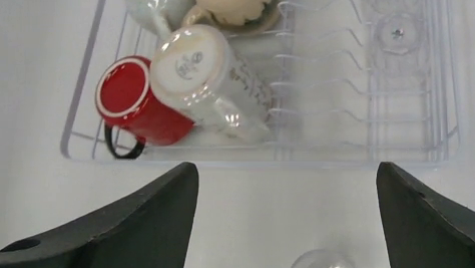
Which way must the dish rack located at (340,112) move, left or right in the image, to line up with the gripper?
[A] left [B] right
[A]
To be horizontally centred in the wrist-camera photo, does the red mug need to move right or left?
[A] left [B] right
[B]
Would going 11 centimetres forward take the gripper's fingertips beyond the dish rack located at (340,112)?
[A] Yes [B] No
[B]
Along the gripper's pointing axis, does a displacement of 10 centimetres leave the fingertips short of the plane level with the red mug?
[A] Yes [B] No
[A]
